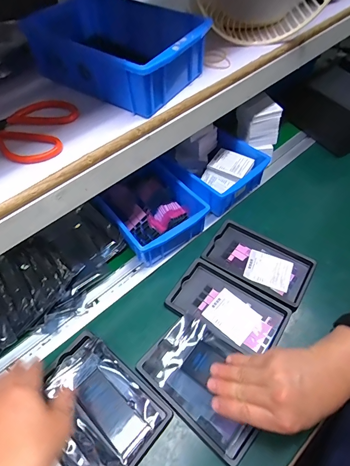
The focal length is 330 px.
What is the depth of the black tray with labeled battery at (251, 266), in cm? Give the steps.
Edges: (215, 235), (306, 288)
Physical size ≈ 16.9 cm
Apparent size = √((306 - 215)² + (288 - 235)²) = 105 px
Depth = focal length × physical size / apparent size = 330 × 16.9 / 105 = 53.1 cm
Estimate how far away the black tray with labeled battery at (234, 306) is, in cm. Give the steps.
Edges: (179, 281), (279, 338)
Physical size ≈ 16.8 cm
Apparent size = √((279 - 179)² + (338 - 281)²) = 115 px
Depth = focal length × physical size / apparent size = 330 × 16.8 / 115 = 48.2 cm
